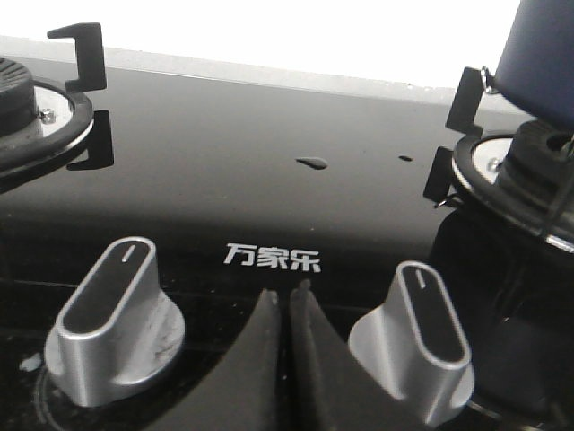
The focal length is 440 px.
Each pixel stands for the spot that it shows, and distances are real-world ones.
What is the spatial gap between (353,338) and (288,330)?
5.6 cm

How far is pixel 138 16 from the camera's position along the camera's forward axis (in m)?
0.491

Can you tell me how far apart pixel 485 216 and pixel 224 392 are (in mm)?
245

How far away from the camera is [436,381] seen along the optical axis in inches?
4.83

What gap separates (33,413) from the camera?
13.6cm

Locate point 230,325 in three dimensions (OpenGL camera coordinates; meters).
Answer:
(-0.023, -0.051, -0.174)

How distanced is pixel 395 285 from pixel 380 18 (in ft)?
1.392

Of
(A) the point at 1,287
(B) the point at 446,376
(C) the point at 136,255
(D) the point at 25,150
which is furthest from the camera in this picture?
(D) the point at 25,150

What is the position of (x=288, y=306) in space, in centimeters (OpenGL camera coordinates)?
(0.0, -2.9, -11.5)

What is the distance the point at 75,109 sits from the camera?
1.050ft

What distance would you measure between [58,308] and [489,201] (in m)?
0.240

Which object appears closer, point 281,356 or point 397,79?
point 281,356

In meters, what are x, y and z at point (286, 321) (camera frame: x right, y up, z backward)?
(0.000, -0.031, -0.108)

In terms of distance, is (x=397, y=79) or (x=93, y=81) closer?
(x=93, y=81)

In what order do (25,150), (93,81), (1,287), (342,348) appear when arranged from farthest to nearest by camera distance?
(93,81) → (25,150) → (1,287) → (342,348)

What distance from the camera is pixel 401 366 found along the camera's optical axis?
0.441ft

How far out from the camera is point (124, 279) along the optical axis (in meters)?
0.135

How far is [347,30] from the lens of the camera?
50.5 centimetres

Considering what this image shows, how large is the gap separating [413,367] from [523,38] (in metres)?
0.209

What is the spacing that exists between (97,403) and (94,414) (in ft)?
0.035

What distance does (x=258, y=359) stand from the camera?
0.076 m

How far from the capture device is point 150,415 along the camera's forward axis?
140mm

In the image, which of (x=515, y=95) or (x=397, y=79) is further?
(x=397, y=79)
